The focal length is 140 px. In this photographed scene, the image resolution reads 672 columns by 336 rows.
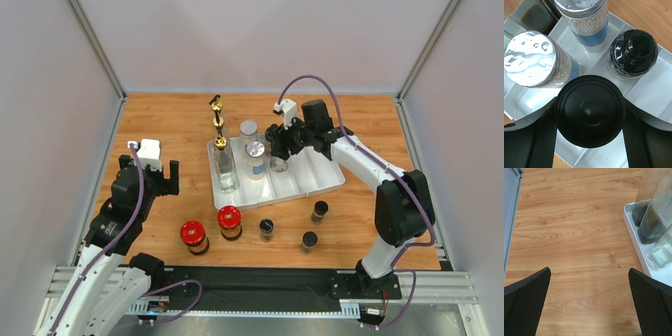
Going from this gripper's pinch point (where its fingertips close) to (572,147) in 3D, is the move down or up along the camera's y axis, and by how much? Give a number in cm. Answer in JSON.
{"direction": "down", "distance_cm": 11.0}

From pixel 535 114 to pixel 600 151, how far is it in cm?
21.2

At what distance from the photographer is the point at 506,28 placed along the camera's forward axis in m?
0.270

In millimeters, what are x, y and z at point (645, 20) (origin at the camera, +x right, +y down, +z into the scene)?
(118, -129, 269)

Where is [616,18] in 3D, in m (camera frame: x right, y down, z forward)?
(0.052, -0.118, 0.242)

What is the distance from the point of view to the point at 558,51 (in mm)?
139

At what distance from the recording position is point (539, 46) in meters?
0.132

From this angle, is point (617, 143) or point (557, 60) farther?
point (617, 143)

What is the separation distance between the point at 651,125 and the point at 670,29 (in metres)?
0.263

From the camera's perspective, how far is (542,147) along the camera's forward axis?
8.9 cm

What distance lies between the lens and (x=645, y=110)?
0.260 metres

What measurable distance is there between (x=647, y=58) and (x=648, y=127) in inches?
3.96

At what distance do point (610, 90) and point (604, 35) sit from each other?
0.132 m

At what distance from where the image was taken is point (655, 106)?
257mm

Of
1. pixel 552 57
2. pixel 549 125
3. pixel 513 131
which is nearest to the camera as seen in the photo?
pixel 513 131

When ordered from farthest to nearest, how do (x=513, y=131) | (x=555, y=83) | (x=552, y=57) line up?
(x=555, y=83), (x=552, y=57), (x=513, y=131)

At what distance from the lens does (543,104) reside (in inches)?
11.31

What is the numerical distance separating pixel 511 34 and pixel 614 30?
214 mm

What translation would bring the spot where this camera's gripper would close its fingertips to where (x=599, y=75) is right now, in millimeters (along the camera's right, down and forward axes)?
(21, -37, 125)

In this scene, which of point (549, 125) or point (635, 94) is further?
point (635, 94)

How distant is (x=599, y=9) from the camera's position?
139 millimetres

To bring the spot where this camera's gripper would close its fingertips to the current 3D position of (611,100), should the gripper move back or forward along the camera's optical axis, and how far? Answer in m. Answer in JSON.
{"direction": "back", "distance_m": 0.036}

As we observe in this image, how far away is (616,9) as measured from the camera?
0.912ft

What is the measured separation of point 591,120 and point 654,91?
0.199 metres

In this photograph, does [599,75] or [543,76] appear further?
[599,75]

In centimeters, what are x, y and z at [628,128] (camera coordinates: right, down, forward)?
(3.4, 3.8, 11.3)

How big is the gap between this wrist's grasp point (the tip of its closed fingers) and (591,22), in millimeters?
91
